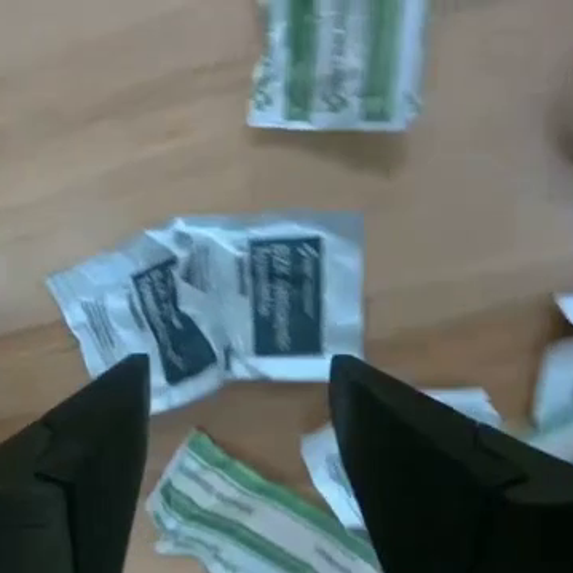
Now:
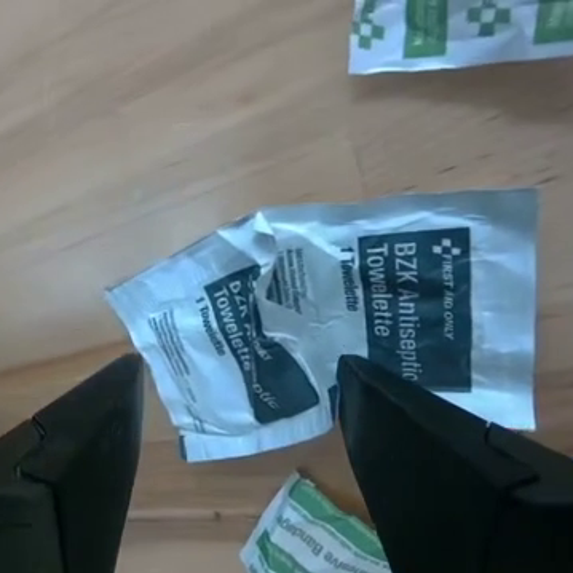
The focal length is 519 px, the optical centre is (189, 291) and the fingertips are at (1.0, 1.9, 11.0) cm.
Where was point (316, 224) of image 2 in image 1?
[219, 229]
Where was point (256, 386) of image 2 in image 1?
[170, 353]
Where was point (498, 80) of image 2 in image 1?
[340, 140]
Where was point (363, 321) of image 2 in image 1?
[251, 303]
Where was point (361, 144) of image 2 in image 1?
[251, 175]
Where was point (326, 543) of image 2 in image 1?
[217, 485]
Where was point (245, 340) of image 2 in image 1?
[162, 317]
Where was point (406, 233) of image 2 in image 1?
[281, 239]
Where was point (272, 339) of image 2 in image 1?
[184, 313]
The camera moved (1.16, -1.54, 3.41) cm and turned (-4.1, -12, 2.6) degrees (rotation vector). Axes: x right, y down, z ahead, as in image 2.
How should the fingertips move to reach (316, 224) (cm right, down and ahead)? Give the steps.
In image 1: (219, 229)
Lens distortion: small
With the camera's turn undone = (219, 229) rotated by (4.1, 12, -2.6) degrees = (328, 184)
Shift in y = 184 − 224 = -40 px
Pixels from centre = 184 − 291 = -107 px
Depth = (focal length × move down − pixels from centre × move ahead) / shift = (519 × (-1.54) − (-107) × 3.41) / (-40) = (-799.26 − (-364.87)) / (-40) = -434.39 / (-40) = 10.9 cm
Right of the camera = (x − centre x) × depth / focal length = (316 − 189) × 10.9 / 519 = 2.7 cm
Down from the camera = (y − centre y) × depth / focal length = (224 − 291) × 10.9 / 519 = -1.4 cm
From the fingertips = (right, down, depth) − fingertips = (2.7, -1.4, 10.9) − (1.0, 1.9, 11.0) = (1.7, -3.3, -0.1) cm
Would the fingertips close on that exact spot? no
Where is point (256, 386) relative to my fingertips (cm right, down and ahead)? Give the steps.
In image 1: (170, 353)
Lens distortion: small
With the camera's turn undone = (170, 353) rotated by (4.1, 12, -2.6) degrees = (281, 314)
Shift in y = 314 − 386 = -72 px
Pixels from centre = 314 − 291 = 23 px
Depth = (focal length × move down − pixels from centre × move ahead) / shift = (519 × (-1.54) − 23 × 3.41) / (-72) = (-799.26 − 78.43) / (-72) = -877.69 / (-72) = 12.2 cm
Right of the camera = (x − centre x) × depth / focal length = (256 − 189) × 12.2 / 519 = 1.6 cm
Down from the camera = (y − centre y) × depth / focal length = (386 − 291) × 12.2 / 519 = 2.2 cm
From the fingertips = (right, down, depth) − fingertips = (1.6, 2.2, 12.2) − (1.0, 1.9, 11.0) = (0.6, 0.3, 1.2) cm
Would the fingertips close on that exact spot? maybe
